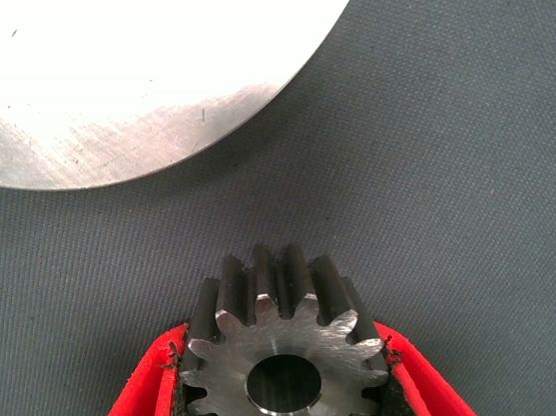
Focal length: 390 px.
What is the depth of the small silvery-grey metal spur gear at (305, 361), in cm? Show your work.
Physical size ≈ 3.9 cm
Edges: (191, 324), (378, 385)
Apparent size = √((378 - 191)² + (385 - 324)²) = 197 px
Depth = focal length × physical size / apparent size = 390 × 3.9 / 197 = 7.7 cm
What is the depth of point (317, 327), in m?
0.07
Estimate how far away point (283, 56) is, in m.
0.07
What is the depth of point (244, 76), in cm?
7.4
